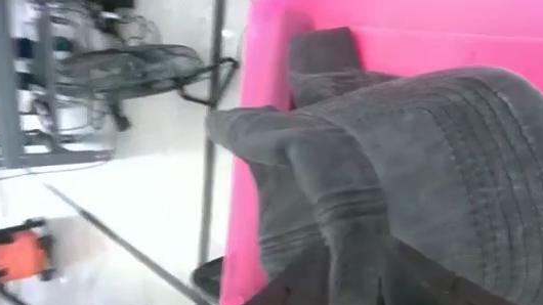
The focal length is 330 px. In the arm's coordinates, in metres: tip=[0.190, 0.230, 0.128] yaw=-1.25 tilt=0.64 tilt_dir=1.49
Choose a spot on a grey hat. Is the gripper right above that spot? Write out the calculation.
Grey hat: at (427, 160)
Spot straight below the gripper: (382, 230)
Error right in the image ≈ 0.011 m
Error up in the image ≈ 0.028 m
Image right, in the arm's axes = (cos(yaw), sin(yaw)) = (cos(-1.25), sin(-1.25)) = (0.315, -0.949)
Image up, in the arm's axes = (-sin(yaw), cos(yaw)) = (0.949, 0.315)
Move = error right × image right + error up × image up = 0.011 × (0.315, -0.949) + 0.028 × (0.949, 0.315) = (0.030, -0.002) m
Goal = tip + move = (0.190, 0.230) + (0.030, -0.002) = (0.220, 0.228) m
Length of the move = √(0.030² + (-0.002)²) = 0.030 m
Lined up (within 0.02 m)? 0.030 ≥ 0.02, so no
